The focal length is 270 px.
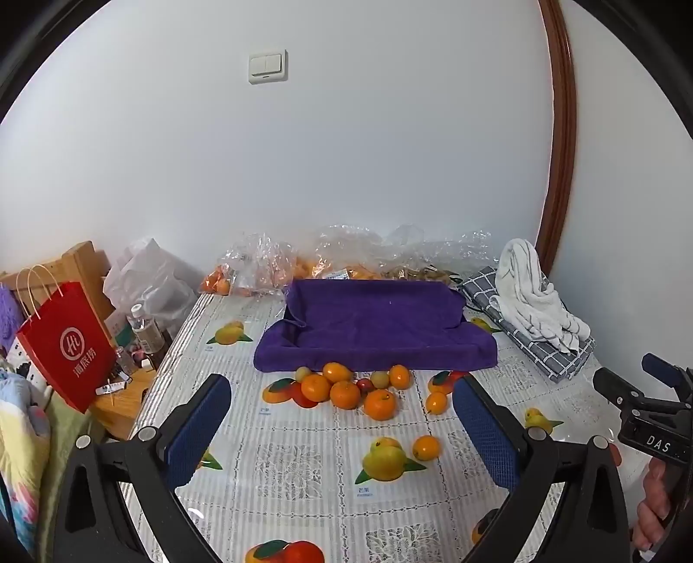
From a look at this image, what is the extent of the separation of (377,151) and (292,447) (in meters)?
0.597

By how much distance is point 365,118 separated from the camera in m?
0.495

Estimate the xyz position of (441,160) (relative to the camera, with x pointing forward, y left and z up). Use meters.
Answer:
(0.547, -0.239, 0.340)

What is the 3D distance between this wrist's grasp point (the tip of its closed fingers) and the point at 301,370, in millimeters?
261

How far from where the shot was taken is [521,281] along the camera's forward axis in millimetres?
463

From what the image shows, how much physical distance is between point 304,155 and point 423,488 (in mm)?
649

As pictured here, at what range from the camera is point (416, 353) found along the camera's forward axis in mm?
394

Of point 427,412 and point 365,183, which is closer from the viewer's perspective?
point 427,412

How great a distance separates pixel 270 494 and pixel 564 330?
583 millimetres

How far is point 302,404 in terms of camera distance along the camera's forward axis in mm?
348

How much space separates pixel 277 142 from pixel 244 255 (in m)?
0.273

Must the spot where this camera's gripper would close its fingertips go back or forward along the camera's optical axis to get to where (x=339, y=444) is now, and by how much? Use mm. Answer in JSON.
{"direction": "forward", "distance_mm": 167}

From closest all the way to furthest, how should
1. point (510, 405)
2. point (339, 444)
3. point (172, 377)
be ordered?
point (339, 444)
point (510, 405)
point (172, 377)

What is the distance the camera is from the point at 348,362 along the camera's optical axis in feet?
1.294

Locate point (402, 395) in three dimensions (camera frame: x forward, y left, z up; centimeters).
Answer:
(36.4, -8.7, -13.8)

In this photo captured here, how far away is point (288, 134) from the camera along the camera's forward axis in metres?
0.508

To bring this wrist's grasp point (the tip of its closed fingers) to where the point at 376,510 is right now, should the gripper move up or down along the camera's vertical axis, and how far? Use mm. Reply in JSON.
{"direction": "down", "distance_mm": 195}

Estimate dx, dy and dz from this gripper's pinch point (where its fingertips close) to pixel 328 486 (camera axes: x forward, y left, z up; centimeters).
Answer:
(11.8, 1.5, -17.7)

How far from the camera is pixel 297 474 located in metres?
0.260

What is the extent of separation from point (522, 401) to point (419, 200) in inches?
19.66

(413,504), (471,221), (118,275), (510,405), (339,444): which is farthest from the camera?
(471,221)

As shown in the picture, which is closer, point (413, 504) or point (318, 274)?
point (413, 504)

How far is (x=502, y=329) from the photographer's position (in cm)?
47.7

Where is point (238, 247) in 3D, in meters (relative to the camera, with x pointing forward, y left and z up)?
(0.561, 0.234, 0.119)

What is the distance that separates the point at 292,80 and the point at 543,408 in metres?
0.808

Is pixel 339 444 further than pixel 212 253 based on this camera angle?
No

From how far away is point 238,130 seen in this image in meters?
0.491
